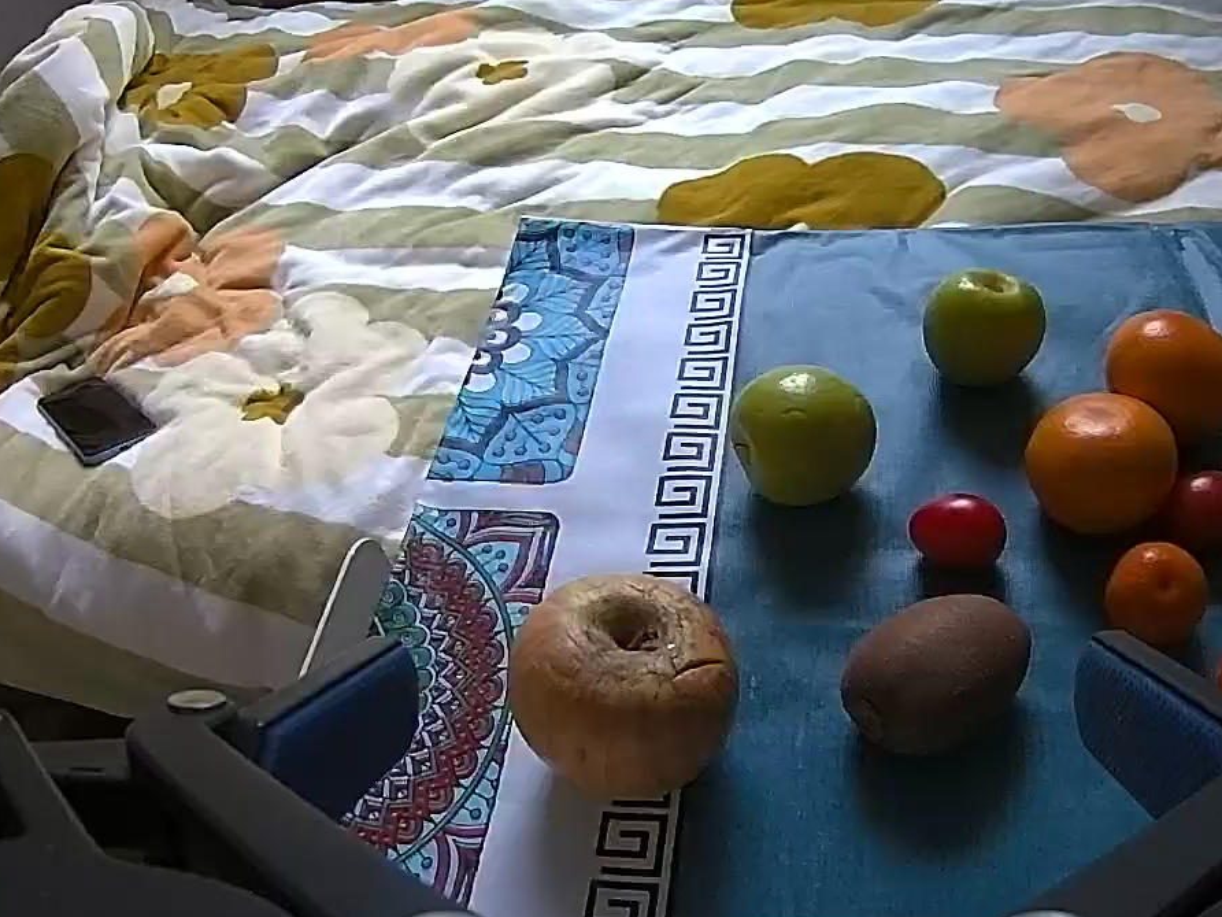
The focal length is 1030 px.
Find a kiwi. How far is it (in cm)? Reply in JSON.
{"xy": [937, 670], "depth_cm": 30.6}
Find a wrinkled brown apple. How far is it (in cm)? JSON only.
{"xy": [622, 681], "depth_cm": 28.3}
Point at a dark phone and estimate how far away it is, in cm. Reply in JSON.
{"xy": [95, 418], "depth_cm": 77.8}
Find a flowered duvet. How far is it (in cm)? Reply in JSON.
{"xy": [625, 106], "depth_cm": 107.4}
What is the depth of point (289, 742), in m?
0.10
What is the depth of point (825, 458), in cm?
38.0
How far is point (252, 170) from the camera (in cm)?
103.1
